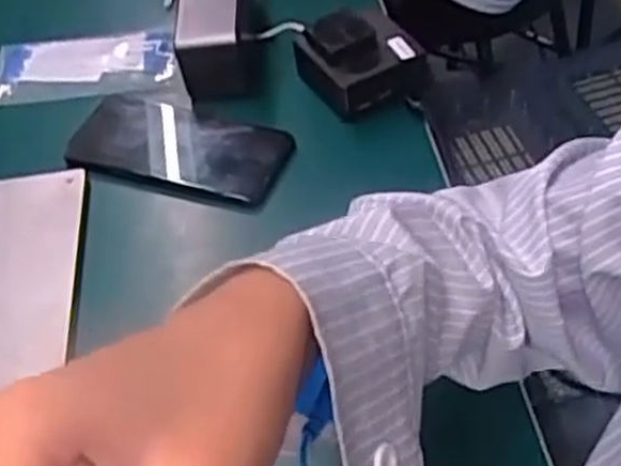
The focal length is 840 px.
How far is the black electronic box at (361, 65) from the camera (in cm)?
61.0
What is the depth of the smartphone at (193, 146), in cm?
59.1
